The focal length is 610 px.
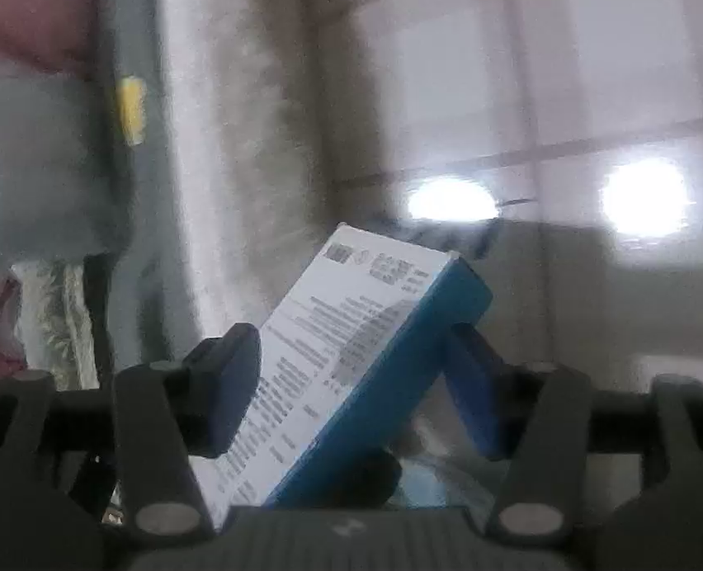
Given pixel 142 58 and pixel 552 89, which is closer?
pixel 552 89

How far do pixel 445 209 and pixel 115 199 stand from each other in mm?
328

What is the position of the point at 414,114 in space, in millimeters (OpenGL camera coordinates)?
(23, 63, -221)

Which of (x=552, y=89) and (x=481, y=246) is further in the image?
(x=481, y=246)

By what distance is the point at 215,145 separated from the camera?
0.230 metres

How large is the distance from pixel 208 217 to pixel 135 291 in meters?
0.236

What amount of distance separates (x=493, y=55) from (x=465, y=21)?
0.056 feet

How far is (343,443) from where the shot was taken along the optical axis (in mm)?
130

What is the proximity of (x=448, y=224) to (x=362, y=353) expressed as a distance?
99mm

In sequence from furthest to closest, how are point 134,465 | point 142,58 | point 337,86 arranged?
1. point 142,58
2. point 337,86
3. point 134,465

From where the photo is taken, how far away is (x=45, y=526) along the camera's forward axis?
0.185 feet

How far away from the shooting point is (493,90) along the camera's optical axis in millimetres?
193

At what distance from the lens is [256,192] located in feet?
0.740

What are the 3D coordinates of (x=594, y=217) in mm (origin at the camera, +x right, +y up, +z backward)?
(72, 19, -173)

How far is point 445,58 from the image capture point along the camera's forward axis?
0.205 meters

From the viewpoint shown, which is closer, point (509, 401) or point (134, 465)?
point (134, 465)

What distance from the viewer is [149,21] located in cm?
33.3

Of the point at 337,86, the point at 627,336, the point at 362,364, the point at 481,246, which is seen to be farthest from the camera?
the point at 337,86

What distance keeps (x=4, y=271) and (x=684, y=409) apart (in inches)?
19.05

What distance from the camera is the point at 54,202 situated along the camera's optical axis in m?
0.437

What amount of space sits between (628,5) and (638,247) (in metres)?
0.069

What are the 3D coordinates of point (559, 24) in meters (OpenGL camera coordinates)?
(0.063, 0.077, -0.167)

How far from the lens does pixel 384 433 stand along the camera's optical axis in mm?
134
